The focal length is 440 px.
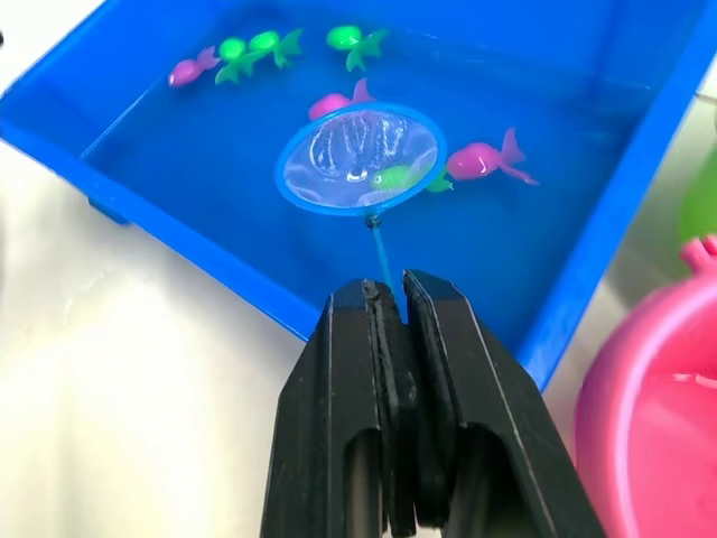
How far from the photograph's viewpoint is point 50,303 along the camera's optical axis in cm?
25.5

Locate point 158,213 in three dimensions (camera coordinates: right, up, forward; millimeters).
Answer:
(-81, 21, 176)

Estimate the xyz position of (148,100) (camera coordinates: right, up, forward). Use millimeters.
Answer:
(-138, 109, 284)

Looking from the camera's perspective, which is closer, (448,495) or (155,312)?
(448,495)

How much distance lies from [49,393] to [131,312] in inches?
2.29

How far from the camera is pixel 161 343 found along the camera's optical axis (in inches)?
8.92

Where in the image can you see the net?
(361, 156)

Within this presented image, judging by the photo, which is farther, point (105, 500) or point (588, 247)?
point (105, 500)

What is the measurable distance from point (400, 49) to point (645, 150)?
0.534ft

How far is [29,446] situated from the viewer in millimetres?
218

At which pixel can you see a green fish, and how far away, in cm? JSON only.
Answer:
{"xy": [396, 177], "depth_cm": 19.0}

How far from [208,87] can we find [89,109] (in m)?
0.073

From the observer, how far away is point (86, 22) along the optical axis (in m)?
0.244

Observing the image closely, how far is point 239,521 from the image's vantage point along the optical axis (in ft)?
0.599

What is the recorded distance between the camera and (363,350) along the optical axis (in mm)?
65

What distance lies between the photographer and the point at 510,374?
6.1 cm

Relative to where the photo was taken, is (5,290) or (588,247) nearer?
(588,247)

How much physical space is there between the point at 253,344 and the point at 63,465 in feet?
0.359

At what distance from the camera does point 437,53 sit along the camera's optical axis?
244 mm
